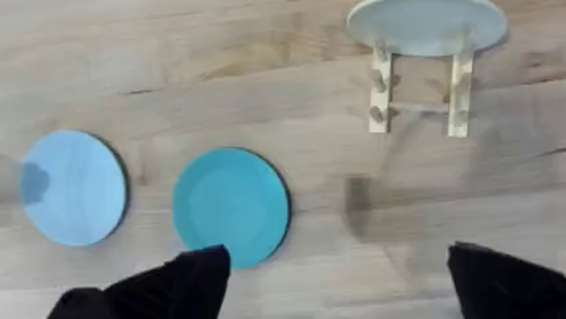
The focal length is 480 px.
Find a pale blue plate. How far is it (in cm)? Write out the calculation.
Position in the image: (74, 187)
Endpoints: (74, 131), (74, 245)
Size in pixels = 245 − 131 = 114 px
Real size ≈ 11.5 cm
Distance from the camera = focal length × real size / size in pixels = 480 × 11.5 / 114 = 48.4 cm
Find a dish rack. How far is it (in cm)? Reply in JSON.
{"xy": [414, 90], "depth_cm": 42.3}
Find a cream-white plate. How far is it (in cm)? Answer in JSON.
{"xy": [422, 17], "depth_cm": 33.8}
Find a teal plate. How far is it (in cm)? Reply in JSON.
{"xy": [232, 205], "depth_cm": 45.9}
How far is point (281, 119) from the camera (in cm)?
44.6
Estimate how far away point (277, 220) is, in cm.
45.0
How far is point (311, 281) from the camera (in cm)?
46.1
